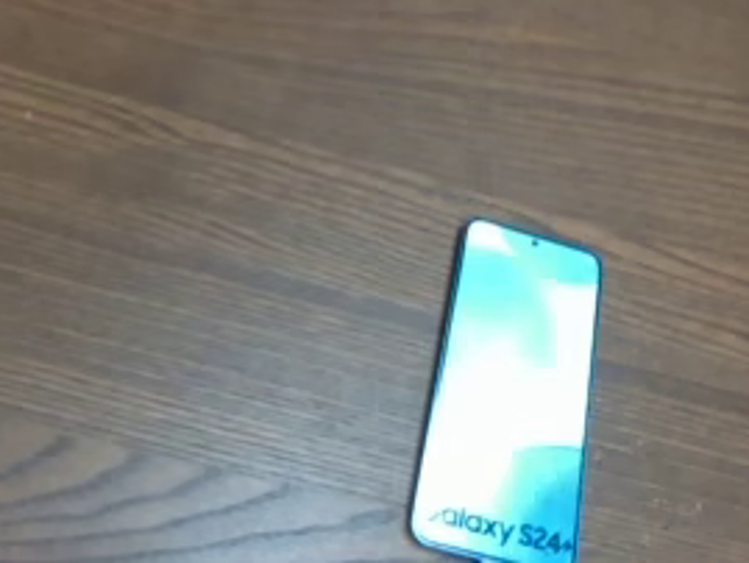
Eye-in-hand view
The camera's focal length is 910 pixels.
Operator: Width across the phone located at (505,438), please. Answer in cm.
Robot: 7.3 cm
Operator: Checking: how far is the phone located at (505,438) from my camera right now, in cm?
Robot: 41.0 cm
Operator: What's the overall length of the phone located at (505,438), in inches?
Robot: 6.0 in
